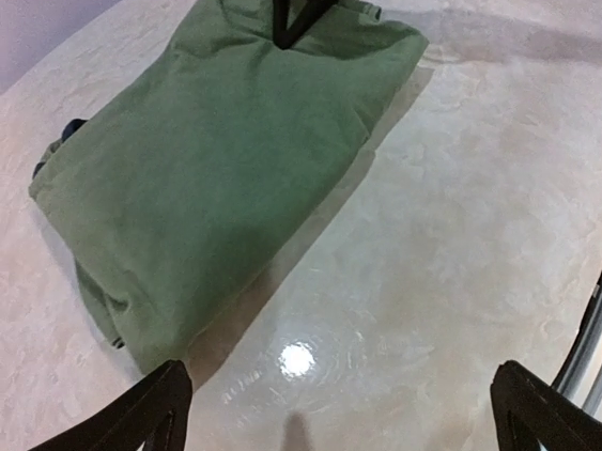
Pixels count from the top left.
**Question:** Check whether the green cloth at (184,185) sits less than 20 centimeters away from the jaw tips.
1) Yes
2) No
**Answer:** 1

